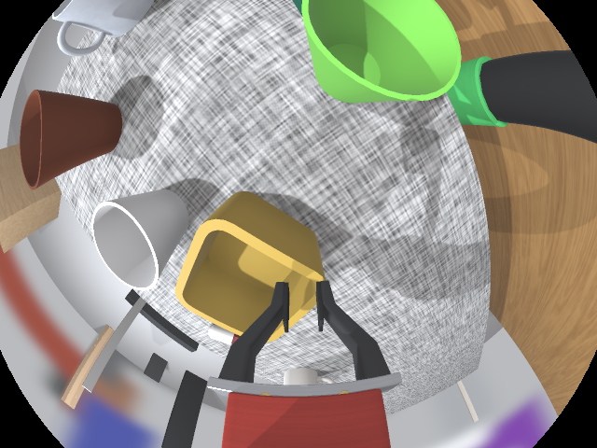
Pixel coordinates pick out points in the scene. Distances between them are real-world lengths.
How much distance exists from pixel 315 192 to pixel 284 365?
32.5 cm

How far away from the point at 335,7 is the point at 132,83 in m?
0.215

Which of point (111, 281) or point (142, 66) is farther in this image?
point (111, 281)

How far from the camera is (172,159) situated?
0.169 metres

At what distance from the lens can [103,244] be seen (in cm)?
12.6

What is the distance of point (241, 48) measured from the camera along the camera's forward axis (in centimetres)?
12.9

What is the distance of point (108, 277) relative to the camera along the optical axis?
136.5 cm

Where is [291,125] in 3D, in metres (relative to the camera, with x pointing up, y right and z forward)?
(0.086, -0.006, 0.162)

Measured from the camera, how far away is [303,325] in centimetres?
26.2

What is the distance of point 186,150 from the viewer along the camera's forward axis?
0.548 feet

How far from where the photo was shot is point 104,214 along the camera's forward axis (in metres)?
0.120

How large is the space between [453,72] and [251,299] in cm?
25.9

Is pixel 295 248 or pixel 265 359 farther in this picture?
pixel 265 359

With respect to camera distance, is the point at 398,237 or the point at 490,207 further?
the point at 490,207

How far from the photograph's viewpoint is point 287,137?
6.55 inches

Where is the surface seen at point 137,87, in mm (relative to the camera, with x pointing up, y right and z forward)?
(149, -175, 133)

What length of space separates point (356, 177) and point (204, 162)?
146mm

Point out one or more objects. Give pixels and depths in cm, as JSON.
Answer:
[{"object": "cup", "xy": [128, 240], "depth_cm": 15.7}, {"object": "plug", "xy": [222, 334], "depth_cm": 25.6}, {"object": "bin", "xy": [245, 271], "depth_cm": 21.9}]
